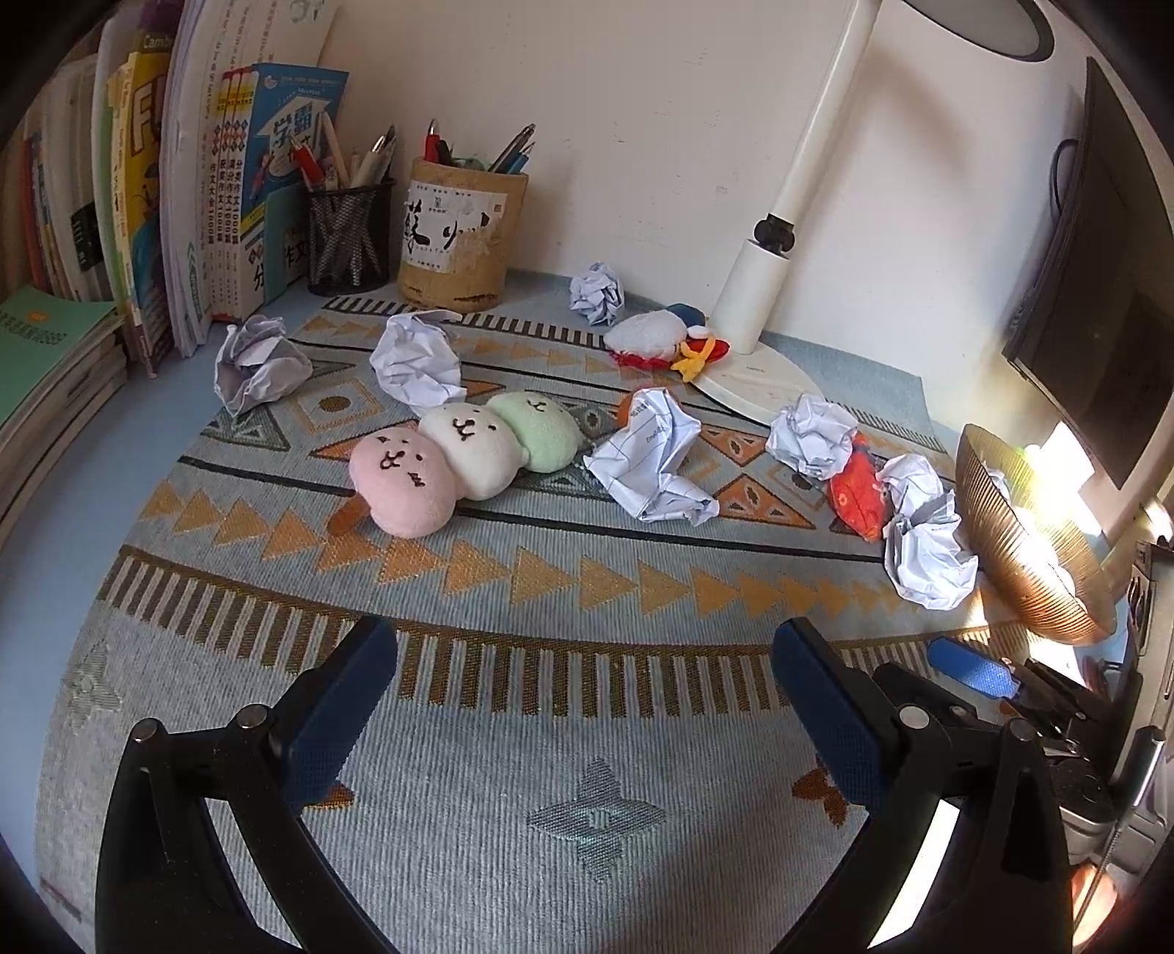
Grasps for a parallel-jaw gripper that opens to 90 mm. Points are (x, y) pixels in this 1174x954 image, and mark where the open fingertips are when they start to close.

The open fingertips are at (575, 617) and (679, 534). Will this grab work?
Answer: No

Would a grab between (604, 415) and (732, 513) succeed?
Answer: Yes

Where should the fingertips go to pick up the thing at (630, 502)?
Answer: [[605, 514], [689, 460]]

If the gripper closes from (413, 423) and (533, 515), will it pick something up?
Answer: Yes

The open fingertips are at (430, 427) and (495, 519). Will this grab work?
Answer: Yes

